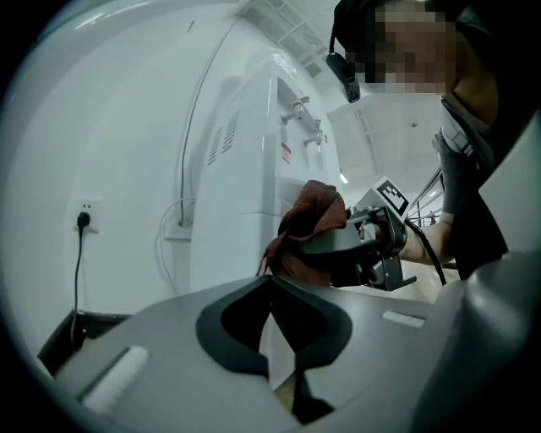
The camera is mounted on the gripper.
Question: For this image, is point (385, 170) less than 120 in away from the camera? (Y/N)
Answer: N

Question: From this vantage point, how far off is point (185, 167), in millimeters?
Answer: 349 mm

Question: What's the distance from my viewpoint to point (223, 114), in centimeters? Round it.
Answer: 34 cm

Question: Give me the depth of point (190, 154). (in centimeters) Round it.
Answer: 36 cm

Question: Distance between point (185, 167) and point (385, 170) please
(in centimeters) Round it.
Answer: 642 cm

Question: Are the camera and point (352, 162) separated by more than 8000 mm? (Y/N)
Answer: N

